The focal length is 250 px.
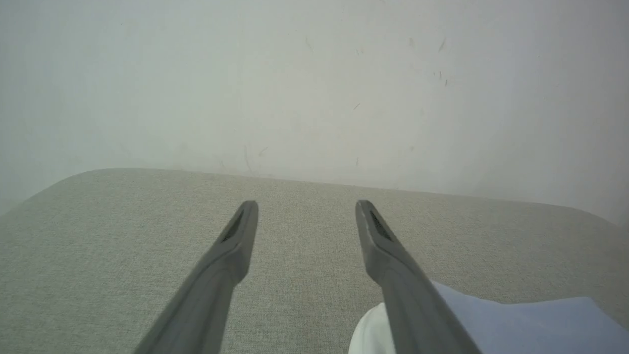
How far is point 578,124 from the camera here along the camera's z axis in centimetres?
57.1

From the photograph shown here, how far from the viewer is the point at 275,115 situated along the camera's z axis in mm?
537

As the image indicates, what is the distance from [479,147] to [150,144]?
0.78 m

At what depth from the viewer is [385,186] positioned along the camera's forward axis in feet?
2.11

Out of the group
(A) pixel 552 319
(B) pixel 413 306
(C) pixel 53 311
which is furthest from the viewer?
(A) pixel 552 319

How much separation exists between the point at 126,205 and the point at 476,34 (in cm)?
66.0

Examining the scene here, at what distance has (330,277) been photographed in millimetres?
248

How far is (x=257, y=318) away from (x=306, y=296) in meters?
0.04

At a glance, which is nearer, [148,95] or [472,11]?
[472,11]

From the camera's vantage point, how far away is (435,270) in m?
0.27

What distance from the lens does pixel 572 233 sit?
37.1 centimetres

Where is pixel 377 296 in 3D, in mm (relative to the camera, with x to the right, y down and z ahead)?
(59, 112, 234)

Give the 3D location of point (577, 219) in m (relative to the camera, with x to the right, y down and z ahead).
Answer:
(0.460, 0.076, 0.414)

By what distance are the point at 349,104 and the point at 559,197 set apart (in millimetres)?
674

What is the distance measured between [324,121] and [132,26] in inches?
15.90

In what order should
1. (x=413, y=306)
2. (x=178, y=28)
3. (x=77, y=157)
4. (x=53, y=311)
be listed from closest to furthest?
1. (x=413, y=306)
2. (x=53, y=311)
3. (x=178, y=28)
4. (x=77, y=157)

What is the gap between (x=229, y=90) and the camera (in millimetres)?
506

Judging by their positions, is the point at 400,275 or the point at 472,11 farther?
the point at 472,11

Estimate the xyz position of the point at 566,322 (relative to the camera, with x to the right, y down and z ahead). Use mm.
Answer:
(239, 138, 222)

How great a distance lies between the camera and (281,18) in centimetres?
43.9

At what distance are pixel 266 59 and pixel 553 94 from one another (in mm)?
635

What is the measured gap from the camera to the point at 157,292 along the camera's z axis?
0.709 feet

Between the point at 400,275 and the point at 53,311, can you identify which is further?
the point at 53,311
